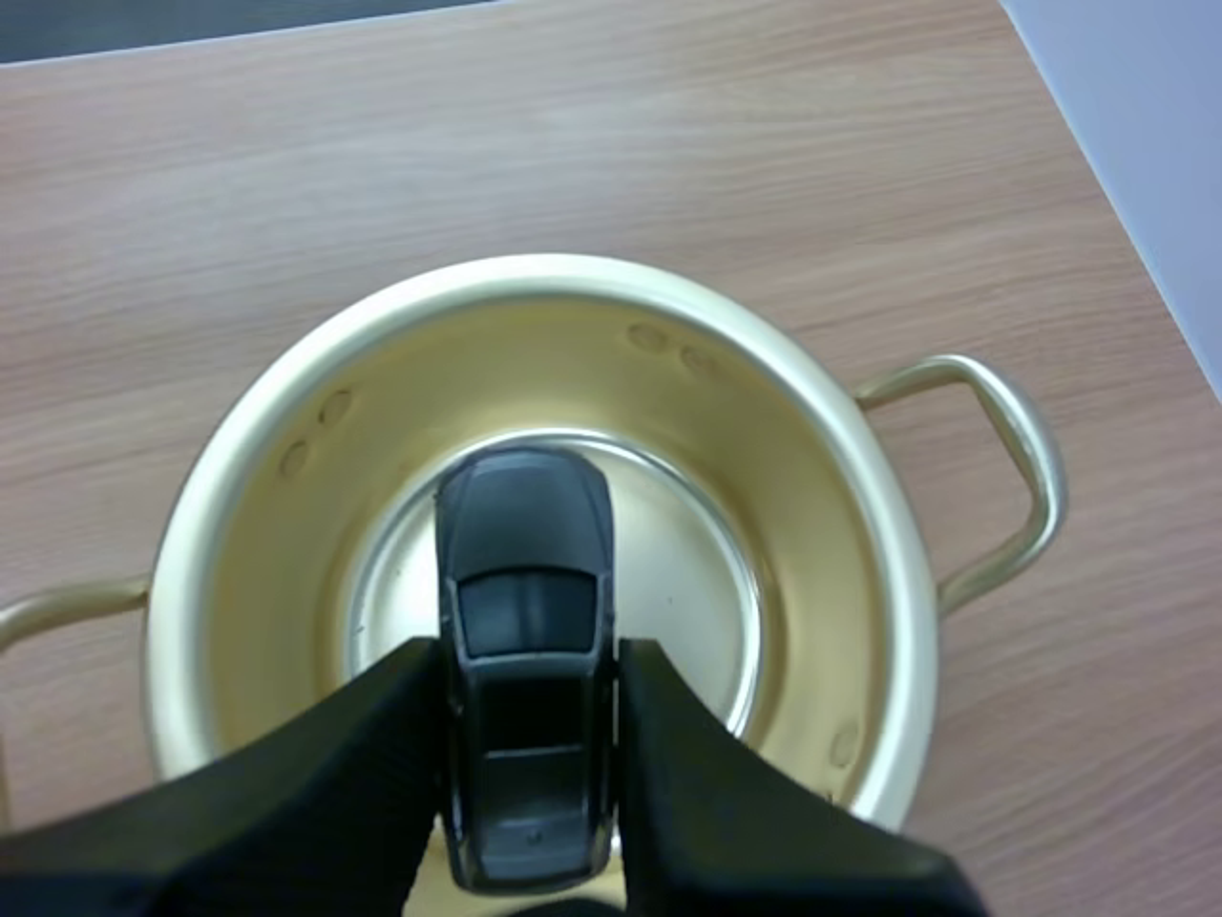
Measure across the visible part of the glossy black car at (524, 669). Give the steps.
True size ≈ 2.3 cm
Opposite edges: (447, 672), (613, 667)
Apparent size = √((613 − 447)² + (672 − 667)²) = 166 px
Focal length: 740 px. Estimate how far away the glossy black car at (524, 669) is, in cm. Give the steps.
Depth = focal length × true size / apparent size = 740 × 2.3 / 166 = 10.3 cm
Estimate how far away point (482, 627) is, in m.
0.103
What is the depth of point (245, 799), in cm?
6.5
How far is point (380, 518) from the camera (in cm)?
21.2
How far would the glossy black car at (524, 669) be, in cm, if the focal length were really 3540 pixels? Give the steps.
Depth = focal length × true size / apparent size = 3540 × 2.3 / 166 = 49.0 cm
